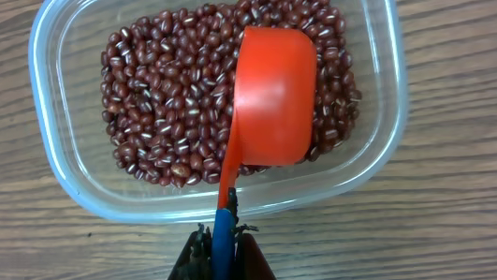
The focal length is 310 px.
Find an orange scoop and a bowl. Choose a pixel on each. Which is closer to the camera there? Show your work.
Orange scoop: at (276, 71), depth: about 10.8 cm
Bowl: at (150, 205), depth: about 13.9 cm
Compare the depths: 10.8 < 13.9
Answer: orange scoop
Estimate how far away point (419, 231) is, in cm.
19.1
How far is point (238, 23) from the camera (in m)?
0.154
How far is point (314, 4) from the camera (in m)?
0.153
